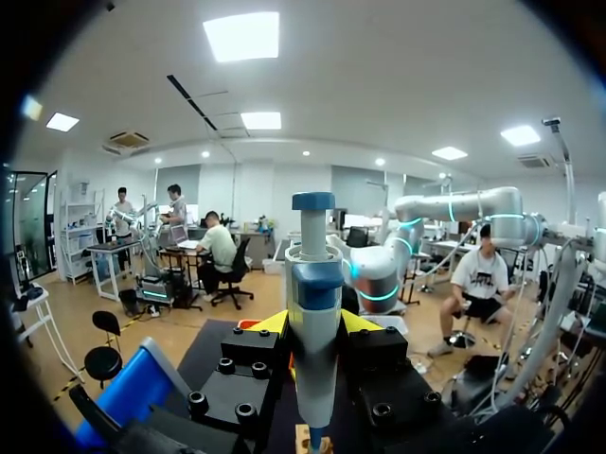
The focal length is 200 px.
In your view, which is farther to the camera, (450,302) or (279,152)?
(279,152)

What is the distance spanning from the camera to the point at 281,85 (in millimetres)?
1790

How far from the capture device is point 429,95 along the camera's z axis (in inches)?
62.65

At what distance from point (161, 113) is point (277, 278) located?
3.365 m

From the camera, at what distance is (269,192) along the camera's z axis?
511.0 centimetres

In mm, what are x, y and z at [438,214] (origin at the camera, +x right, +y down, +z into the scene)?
(439, -78, 599)

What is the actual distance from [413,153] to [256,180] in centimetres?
395.5

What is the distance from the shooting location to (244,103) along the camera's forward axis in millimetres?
2133

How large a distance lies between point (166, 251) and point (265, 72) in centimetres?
226.5

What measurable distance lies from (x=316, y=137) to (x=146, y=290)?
385.6 cm

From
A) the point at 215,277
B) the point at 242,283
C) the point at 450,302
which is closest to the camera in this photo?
the point at 450,302

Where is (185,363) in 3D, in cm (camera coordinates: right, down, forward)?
(-37.2, 37.1, 41.1)

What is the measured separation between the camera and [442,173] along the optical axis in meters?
4.759

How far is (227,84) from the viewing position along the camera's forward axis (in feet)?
5.313

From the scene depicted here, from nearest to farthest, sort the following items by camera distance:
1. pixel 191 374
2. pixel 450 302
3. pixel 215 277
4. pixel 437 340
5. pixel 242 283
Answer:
pixel 191 374 < pixel 450 302 < pixel 437 340 < pixel 215 277 < pixel 242 283

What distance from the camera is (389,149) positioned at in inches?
151.41

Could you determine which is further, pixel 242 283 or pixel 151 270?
pixel 242 283

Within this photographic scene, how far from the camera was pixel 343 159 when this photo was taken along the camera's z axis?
4.701 metres

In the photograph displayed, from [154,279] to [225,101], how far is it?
2.476 metres

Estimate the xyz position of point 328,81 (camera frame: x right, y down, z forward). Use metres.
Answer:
(0.168, -1.693, 1.712)

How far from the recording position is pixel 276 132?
332.9 cm

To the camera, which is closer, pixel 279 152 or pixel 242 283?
pixel 242 283

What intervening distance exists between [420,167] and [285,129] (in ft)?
11.999
